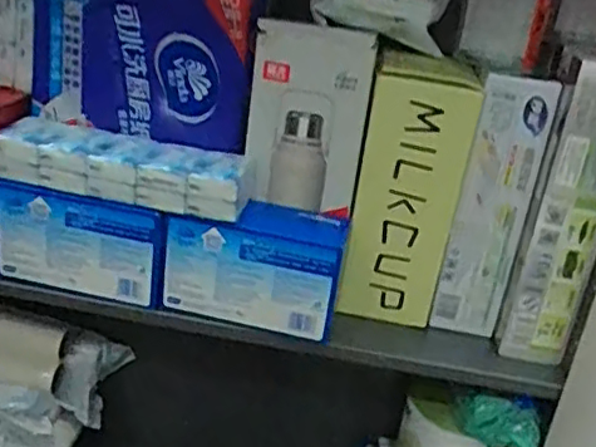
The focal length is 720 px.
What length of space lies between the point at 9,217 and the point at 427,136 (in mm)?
440

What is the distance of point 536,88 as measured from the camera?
0.72m

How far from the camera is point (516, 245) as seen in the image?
30.60 inches

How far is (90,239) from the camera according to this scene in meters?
0.73

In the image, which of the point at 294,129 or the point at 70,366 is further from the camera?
the point at 70,366

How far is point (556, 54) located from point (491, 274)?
25.0cm

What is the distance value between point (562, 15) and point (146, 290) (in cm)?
53.2

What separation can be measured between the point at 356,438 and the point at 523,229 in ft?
1.39

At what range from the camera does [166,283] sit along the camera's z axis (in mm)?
753

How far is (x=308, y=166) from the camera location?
30.81 inches

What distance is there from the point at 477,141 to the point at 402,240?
0.425 feet

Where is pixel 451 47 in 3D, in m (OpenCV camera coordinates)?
(0.172, -0.198, 0.817)

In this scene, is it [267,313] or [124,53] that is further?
[124,53]

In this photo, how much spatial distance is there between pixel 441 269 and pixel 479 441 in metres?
0.21

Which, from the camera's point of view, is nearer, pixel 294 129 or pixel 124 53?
pixel 294 129

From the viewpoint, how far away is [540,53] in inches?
30.71

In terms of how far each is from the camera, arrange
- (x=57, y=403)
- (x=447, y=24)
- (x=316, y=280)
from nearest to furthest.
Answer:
(x=316, y=280), (x=447, y=24), (x=57, y=403)

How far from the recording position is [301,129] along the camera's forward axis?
2.492 feet

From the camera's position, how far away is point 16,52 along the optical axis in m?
0.79

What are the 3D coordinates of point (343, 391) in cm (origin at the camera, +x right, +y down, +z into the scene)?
(6.4, 23.7, 102.1)

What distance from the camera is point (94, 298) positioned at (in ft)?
2.40

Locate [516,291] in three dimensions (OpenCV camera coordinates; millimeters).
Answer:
(230, 72, 768)

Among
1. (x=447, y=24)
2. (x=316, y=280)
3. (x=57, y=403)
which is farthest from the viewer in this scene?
(x=57, y=403)
